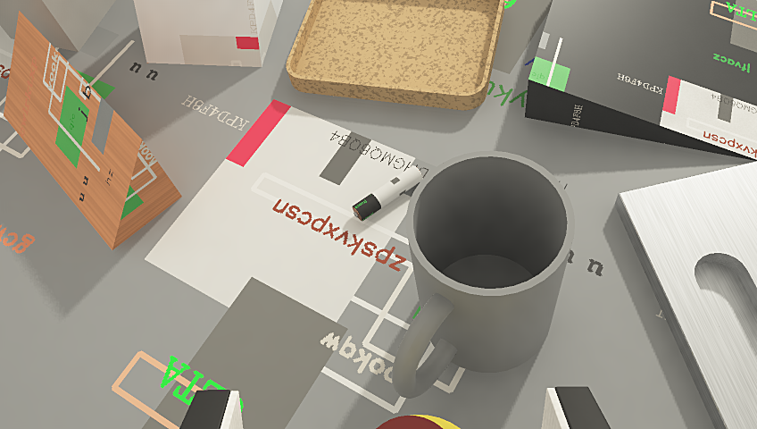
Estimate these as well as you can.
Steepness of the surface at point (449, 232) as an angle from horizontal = 90 degrees
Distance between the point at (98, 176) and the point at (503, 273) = 24 centimeters
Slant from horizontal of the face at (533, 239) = 90 degrees
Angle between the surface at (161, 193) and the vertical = 0 degrees
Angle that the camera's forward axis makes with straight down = 31 degrees
